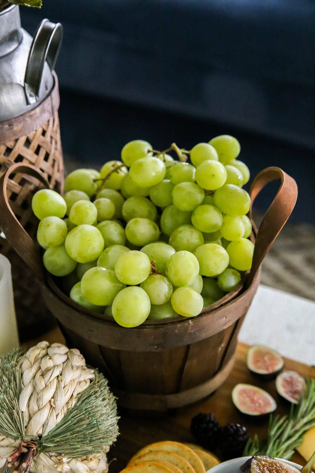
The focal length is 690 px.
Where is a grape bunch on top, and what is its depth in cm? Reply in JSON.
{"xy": [151, 231], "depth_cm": 45.1}
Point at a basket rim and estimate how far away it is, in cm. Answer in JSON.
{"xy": [146, 322], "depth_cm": 41.6}
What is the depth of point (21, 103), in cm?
45.5
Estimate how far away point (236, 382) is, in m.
0.510
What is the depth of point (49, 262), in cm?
44.7
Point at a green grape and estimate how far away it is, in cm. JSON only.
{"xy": [100, 285], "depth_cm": 41.8}
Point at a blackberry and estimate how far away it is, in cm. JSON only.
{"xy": [206, 430], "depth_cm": 45.8}
